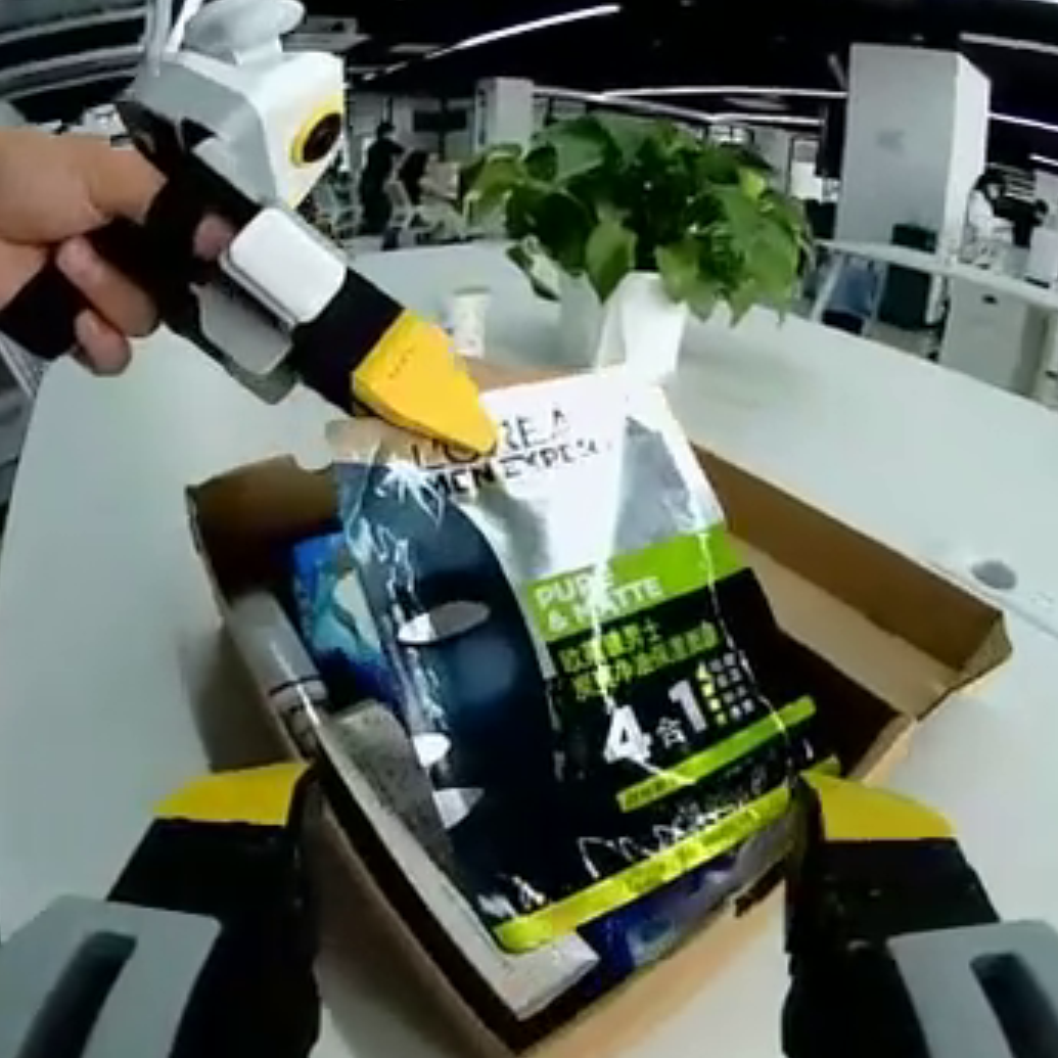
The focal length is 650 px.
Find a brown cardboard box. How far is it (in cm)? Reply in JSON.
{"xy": [890, 636], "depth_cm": 31.2}
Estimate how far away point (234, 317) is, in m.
0.17
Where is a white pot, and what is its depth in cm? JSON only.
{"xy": [633, 329], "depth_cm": 68.1}
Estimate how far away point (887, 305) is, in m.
3.75
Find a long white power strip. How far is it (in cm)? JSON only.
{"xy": [979, 575], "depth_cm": 39.4}
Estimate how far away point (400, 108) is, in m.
5.75
